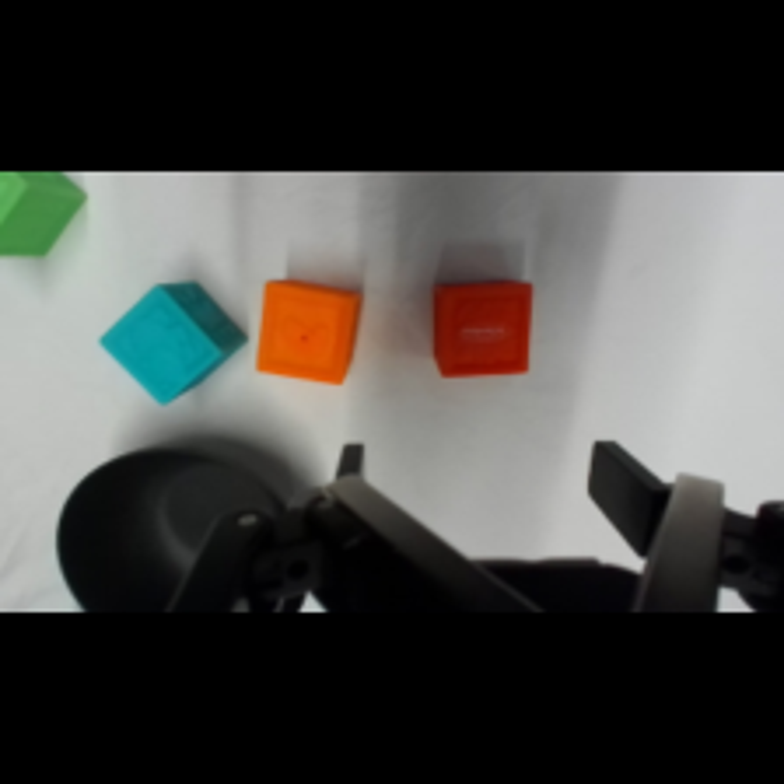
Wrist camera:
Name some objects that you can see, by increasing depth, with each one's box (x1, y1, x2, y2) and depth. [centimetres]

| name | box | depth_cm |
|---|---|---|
| orange cube | [434, 284, 532, 378] | 25.7 |
| green cube | [0, 172, 88, 256] | 25.8 |
| orange cube | [259, 284, 360, 385] | 26.0 |
| teal cube | [102, 284, 245, 406] | 26.1 |
| black bowl | [60, 448, 284, 612] | 33.1 |

